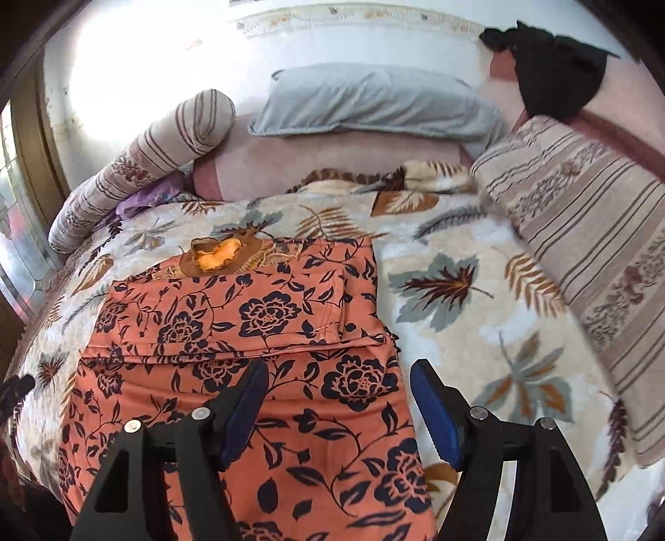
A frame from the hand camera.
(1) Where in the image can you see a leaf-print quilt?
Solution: (477, 266)
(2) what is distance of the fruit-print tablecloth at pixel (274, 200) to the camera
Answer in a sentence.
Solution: No fruit-print tablecloth in view, so I can't say.
